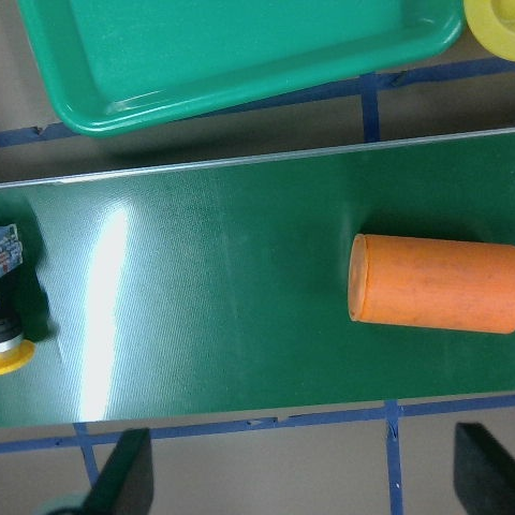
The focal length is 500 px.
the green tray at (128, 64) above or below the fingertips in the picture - above
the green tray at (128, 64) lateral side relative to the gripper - left
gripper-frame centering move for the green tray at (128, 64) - left: 9.8 centimetres, up: 16.1 centimetres
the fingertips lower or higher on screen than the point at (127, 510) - higher
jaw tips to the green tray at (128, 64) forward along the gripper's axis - 17.4 centimetres
